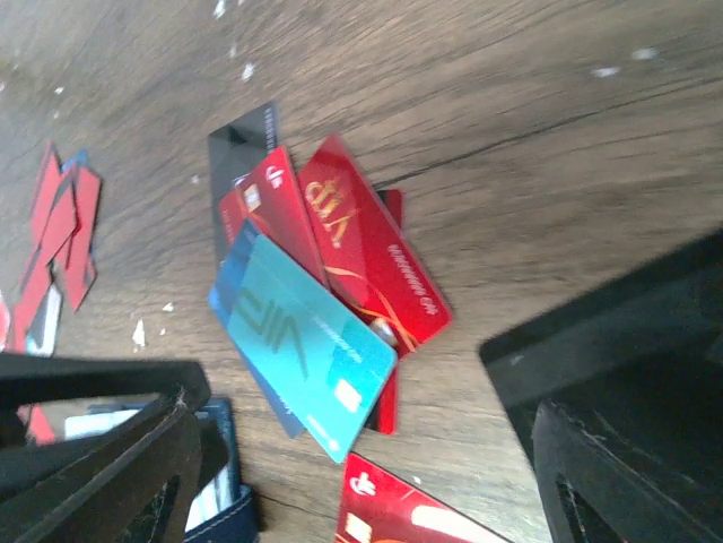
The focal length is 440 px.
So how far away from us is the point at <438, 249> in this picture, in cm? 14.1
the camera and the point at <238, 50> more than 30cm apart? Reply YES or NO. NO
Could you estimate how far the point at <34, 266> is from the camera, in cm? 40.7
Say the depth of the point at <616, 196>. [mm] 109
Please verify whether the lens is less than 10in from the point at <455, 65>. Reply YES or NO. YES
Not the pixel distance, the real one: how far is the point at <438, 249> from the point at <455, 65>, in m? 0.057
